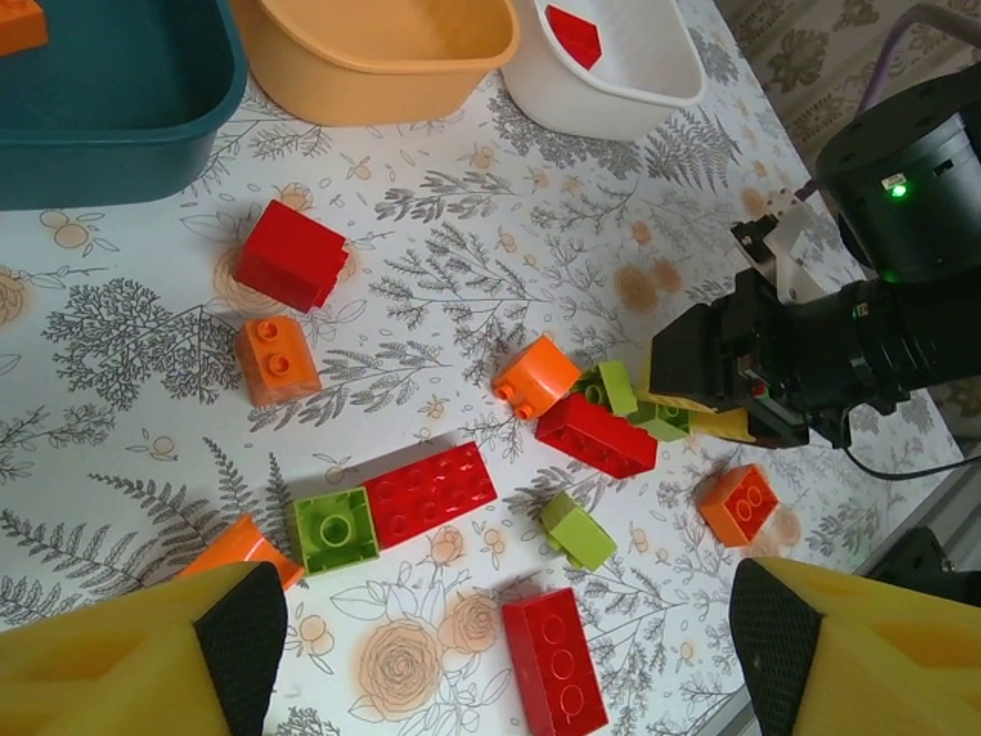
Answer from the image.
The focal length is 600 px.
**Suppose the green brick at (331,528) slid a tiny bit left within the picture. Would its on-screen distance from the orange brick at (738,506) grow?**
yes

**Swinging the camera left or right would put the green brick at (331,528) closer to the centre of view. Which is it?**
left

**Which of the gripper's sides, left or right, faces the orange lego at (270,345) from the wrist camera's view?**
left

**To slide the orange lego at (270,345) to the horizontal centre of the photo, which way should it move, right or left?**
right

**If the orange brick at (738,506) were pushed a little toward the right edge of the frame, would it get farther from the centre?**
yes

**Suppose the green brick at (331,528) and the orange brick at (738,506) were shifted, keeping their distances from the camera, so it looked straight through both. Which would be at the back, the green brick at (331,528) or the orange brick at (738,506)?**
the orange brick

